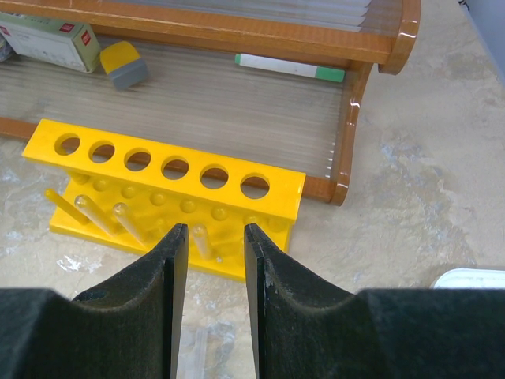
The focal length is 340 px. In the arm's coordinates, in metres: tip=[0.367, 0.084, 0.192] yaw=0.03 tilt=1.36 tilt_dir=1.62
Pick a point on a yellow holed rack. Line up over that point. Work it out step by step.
Yellow holed rack: at (95, 217)
Going straight down, the gripper lands at: (234, 299)
Offset right in the picture ≈ -0.111 m
Offset up in the picture ≈ 0.057 m
Picture right, in the arm's axes = (cos(yaw), sin(yaw)) = (cos(0.03), sin(0.03)) = (1.000, 0.030)
Picture up, in the arm's axes = (-sin(yaw), cos(yaw)) = (-0.030, 1.000)
Move = offset right × picture right + offset up × picture up = -0.111 × (1.000, 0.030) + 0.057 × (-0.030, 1.000) = (-0.113, 0.054) m
New position = tip + move = (0.367, 0.084) + (-0.113, 0.054) = (0.254, 0.138) m
Length of the move = √((-0.113)² + 0.054²) = 0.125 m
Lined up before moving (within 0.02 m)? 0.125 ≥ 0.02, so no
